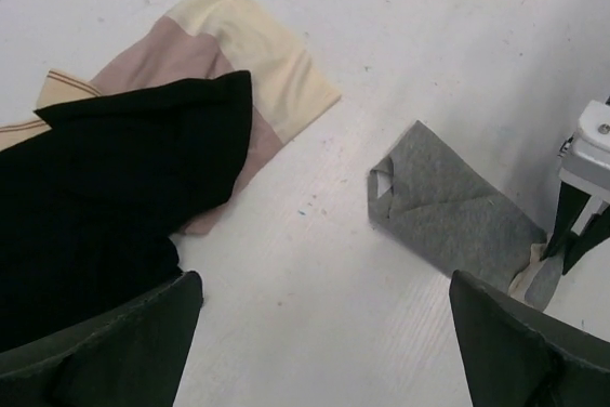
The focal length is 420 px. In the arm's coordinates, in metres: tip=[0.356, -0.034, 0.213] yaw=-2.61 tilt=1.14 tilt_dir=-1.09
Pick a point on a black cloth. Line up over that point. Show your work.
Black cloth: at (96, 191)
Spot straight below the gripper: (307, 312)
Gap right in the image ≈ -0.160 m
Gap up in the image ≈ 0.083 m
Image right, in the arm's axes = (cos(yaw), sin(yaw)) = (cos(-2.61), sin(-2.61)) = (-0.862, -0.507)
Image up, in the arm's axes = (-sin(yaw), cos(yaw)) = (0.507, -0.862)
Move = gap right × image right + gap up × image up = -0.160 × (-0.862, -0.507) + 0.083 × (0.507, -0.862) = (0.180, 0.010) m
Target = tip + move = (0.356, -0.034) + (0.180, 0.010) = (0.536, -0.024) m
Distance to move = √(0.180² + 0.010²) = 0.180 m
Lined up before the move (within 0.02 m)? 0.180 ≥ 0.02, so no
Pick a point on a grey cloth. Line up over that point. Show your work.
Grey cloth: at (440, 209)
Spot straight below the gripper: (307, 312)
Gap right in the image ≈ 0.118 m
Gap up in the image ≈ 0.092 m
Image right, in the arm's axes = (cos(yaw), sin(yaw)) = (cos(-2.61), sin(-2.61)) = (-0.862, -0.507)
Image up, in the arm's axes = (-sin(yaw), cos(yaw)) = (0.507, -0.862)
Move = gap right × image right + gap up × image up = 0.118 × (-0.862, -0.507) + 0.092 × (0.507, -0.862) = (-0.055, -0.139) m
Target = tip + move = (0.356, -0.034) + (-0.055, -0.139) = (0.301, -0.173) m
Distance to move = √((-0.055)² + (-0.139)²) = 0.149 m
Lined up before the move (within 0.02 m)? 0.149 ≥ 0.02, so no
